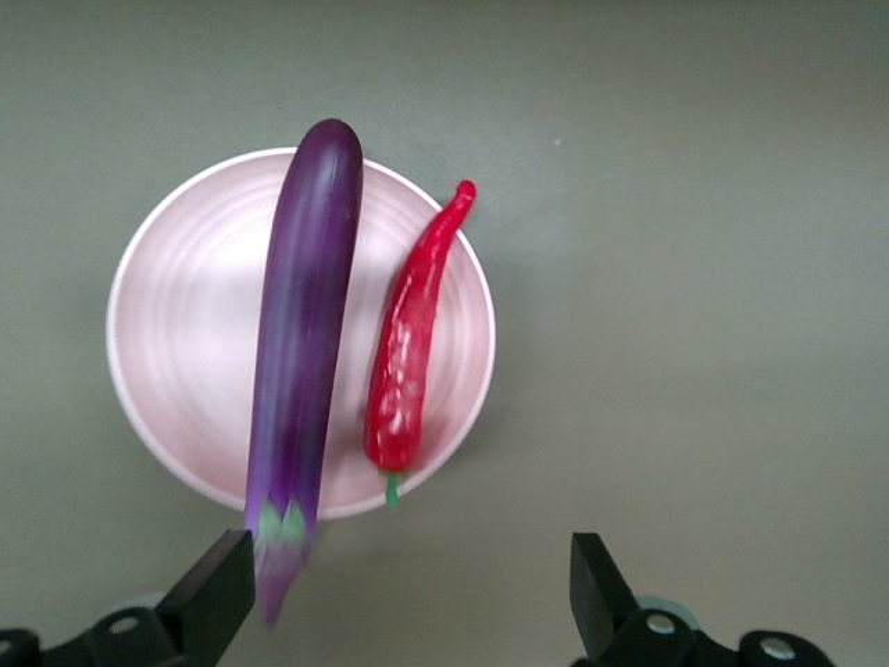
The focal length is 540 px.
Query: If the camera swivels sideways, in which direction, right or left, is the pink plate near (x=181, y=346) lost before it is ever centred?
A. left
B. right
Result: B.
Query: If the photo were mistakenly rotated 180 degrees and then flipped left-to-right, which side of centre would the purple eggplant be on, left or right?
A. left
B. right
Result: A.
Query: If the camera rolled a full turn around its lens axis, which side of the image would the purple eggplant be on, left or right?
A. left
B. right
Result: A.
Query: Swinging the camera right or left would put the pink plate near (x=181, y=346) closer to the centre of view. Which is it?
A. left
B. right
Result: A.
